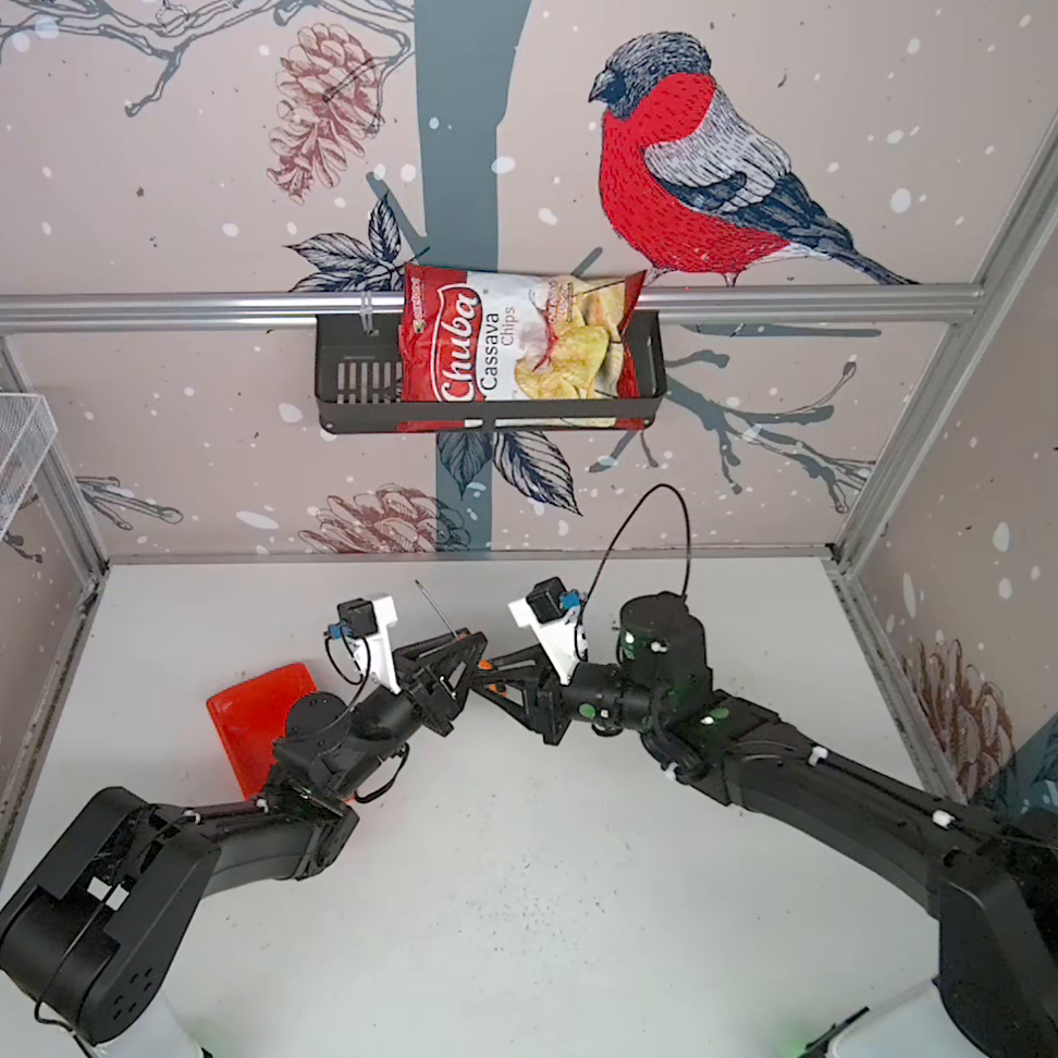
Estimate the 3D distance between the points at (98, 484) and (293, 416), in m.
0.322
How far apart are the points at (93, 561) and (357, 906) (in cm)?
70.7
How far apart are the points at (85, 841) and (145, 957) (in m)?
0.083
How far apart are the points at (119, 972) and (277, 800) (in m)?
0.275
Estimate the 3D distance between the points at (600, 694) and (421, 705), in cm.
16.2
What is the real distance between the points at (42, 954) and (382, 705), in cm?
35.2
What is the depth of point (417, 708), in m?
0.740
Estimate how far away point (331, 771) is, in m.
0.684
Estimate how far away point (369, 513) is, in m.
1.225
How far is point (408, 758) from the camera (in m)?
0.775
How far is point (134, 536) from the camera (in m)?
1.242
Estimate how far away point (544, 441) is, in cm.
114.0
